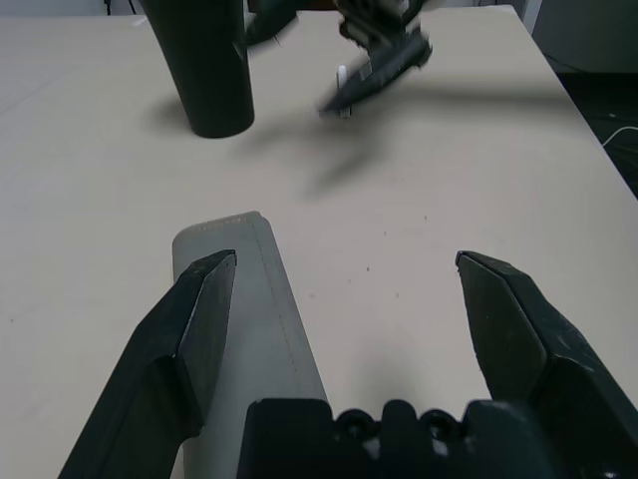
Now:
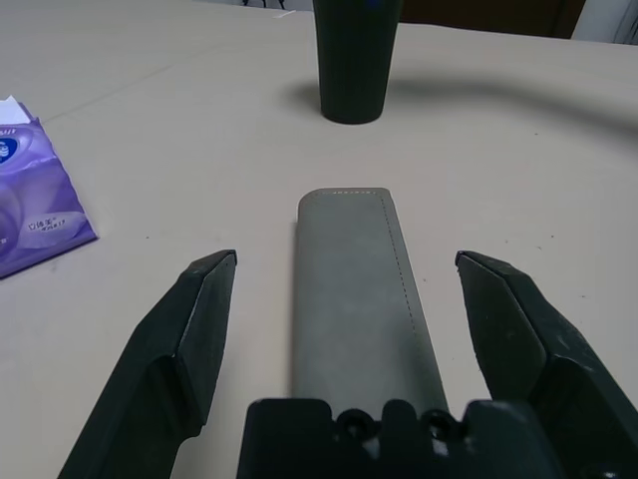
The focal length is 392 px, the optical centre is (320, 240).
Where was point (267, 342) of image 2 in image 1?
hidden
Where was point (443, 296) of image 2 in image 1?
[328, 309]
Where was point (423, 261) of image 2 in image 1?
[306, 276]
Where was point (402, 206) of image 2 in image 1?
[281, 220]
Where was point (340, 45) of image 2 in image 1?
[189, 62]
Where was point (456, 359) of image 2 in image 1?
[345, 372]
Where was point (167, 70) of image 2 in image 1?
[11, 106]
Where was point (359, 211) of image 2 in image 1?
[231, 242]
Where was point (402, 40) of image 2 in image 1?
hidden
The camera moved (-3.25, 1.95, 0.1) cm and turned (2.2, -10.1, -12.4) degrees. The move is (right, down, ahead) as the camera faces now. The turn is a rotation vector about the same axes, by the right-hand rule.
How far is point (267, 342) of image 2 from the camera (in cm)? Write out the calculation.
Same point in image 1: hidden, so can't triangulate
Depth by eye ~ 18.4 cm
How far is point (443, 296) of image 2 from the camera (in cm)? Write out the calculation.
Same point in image 1: (328, 309)
Lens distortion: small
Without the rotation = (328, 309) rotated by (-2.2, 10.1, 12.4) degrees = (381, 333)
Disparity in x = 381 - 443 = -62 px
Pixels from centre = 381 - 320 = 61 px
Depth = (focal length * move right - pixels from centre * move ahead) / disparity = (392 * (-3.25) - 61 * 0.1) / (-62) = (-1274 - 6.1) / (-62) = -1280.1 / (-62) = 20.6 cm
